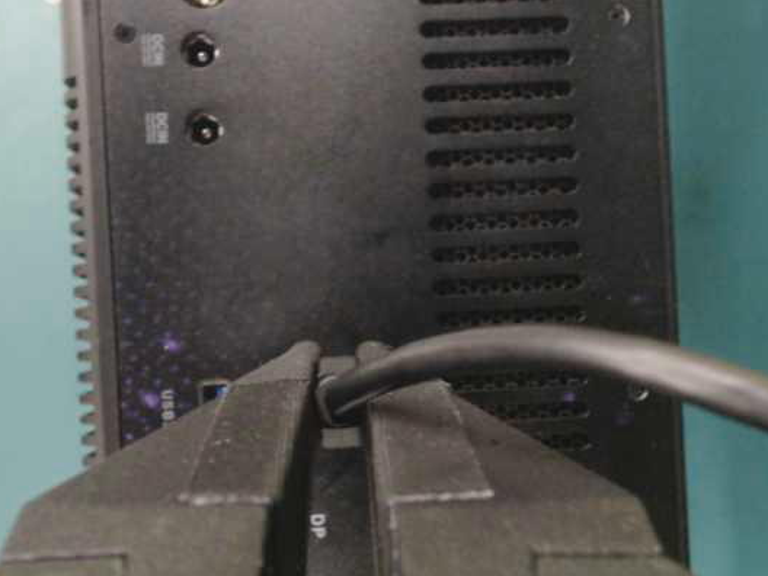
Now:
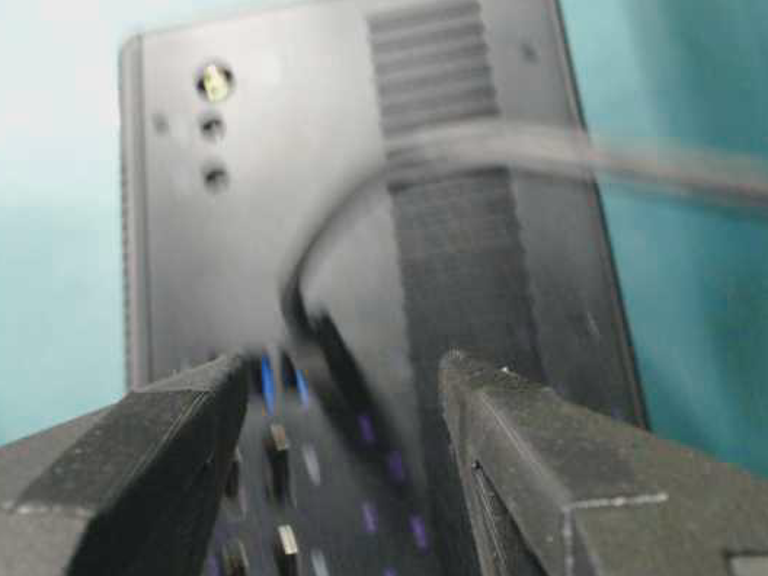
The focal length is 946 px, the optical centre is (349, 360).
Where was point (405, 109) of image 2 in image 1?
[452, 57]
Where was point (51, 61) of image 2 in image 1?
out of view
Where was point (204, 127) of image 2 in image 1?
[187, 41]
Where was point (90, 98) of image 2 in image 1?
out of view
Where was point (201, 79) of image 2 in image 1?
out of view
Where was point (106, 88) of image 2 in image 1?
out of view
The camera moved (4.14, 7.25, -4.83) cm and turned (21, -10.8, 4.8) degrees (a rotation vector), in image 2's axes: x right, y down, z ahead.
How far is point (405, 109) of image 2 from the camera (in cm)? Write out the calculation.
Match in image 1: (452, 57)
Lens distortion: small
With the camera's turn undone = (452, 57) rotated by (-21, 10.8, -4.8) degrees = (619, 395)
Shift in y = 395 - 109 = 286 px
Pixels from centre = 395 - 360 = 35 px
Depth = (focal length * move down - pixels from centre * move ahead) / shift = (946 * 7.25 - 35 * (-4.83)) / 286 = (6858.5 - (-169.05)) / 286 = 7027.55 / 286 = 24.6 cm
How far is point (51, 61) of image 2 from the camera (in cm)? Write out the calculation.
Match in image 1: out of view, so can't triangulate
Depth: about 43.4 cm
